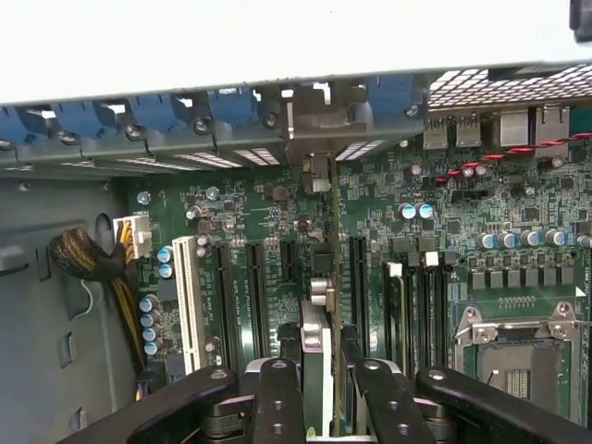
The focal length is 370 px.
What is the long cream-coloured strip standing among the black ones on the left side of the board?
It is an expansion card slot, lighter in colour than the black slots beside it.

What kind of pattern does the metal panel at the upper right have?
It has a mesh-like grid of small openings.

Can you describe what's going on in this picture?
The view looks down into an open computer case with a circuit board covered in slots, connectors and small components. A black gripper reaches in from the bottom, around a card standing upright in the middle. Blue latches and metal slot covers line the edge of the case near the top.

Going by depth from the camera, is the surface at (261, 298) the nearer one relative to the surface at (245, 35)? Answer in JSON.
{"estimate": false}

